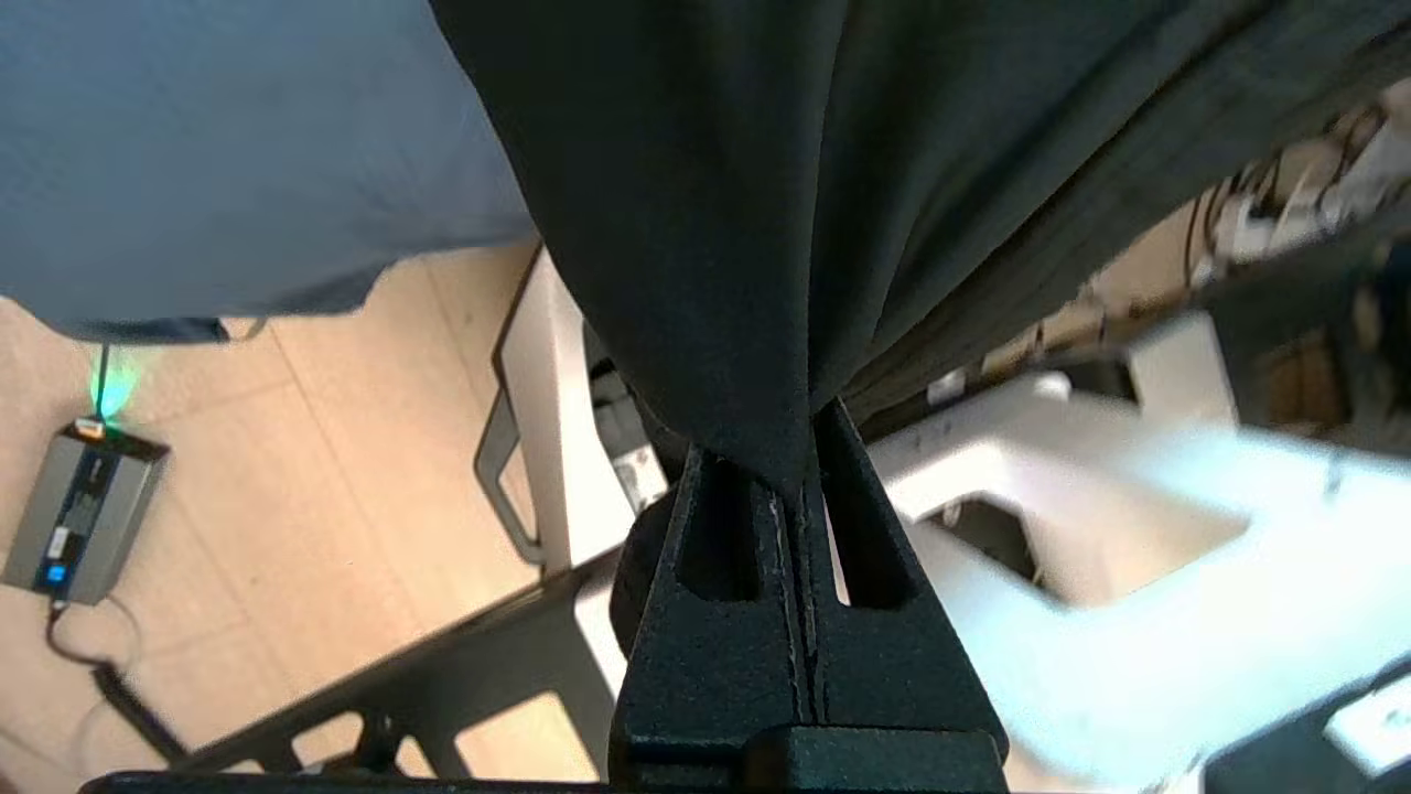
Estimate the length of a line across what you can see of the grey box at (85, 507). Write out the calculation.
True size ≈ 22.2 cm
Edges: (50, 595), (119, 427)
Size in the image = √((119 − 50)² + (595 − 427)²) = 182 px
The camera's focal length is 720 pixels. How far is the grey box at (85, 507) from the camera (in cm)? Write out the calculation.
Depth = focal length × true size ÷ size in the image = 720 × 22.2 ÷ 182 = 87.8 cm
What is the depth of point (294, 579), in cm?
94.1
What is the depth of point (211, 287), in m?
0.382
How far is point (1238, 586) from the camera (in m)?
0.178
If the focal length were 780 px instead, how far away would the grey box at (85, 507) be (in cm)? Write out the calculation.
Depth = focal length × true size ÷ size in the image = 780 × 22.2 ÷ 182 = 95.1 cm
